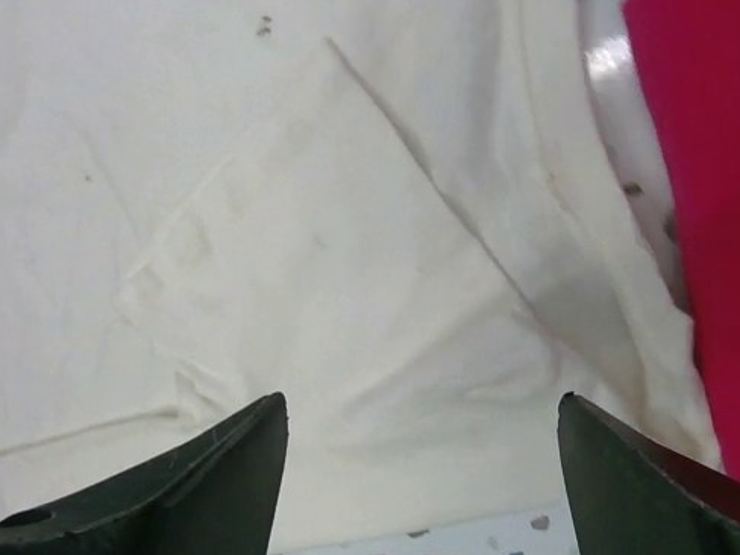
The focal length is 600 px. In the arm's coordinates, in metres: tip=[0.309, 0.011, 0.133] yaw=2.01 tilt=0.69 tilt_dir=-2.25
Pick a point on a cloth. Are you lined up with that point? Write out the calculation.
Cloth: at (364, 219)
Where the gripper would land, going straight down: (517, 308)
Error right in the picture ≈ -0.070 m
Error up in the picture ≈ 0.036 m
Picture right, in the arm's axes = (cos(yaw), sin(yaw)) = (cos(2.01), sin(2.01)) = (-0.425, 0.905)
Picture up, in the arm's axes = (-sin(yaw), cos(yaw)) = (-0.905, -0.425)
Move = error right * picture right + error up * picture up = -0.070 * (-0.425, 0.905) + 0.036 * (-0.905, -0.425) = (-0.003, -0.079) m
Goal = tip + move = (0.309, 0.011) + (-0.003, -0.079) = (0.306, -0.068) m
Distance to move = sqrt((-0.003)^2 + (-0.079)^2) = 0.079 m
Lined up (within 0.02 m)? 0.079 >= 0.02, so no
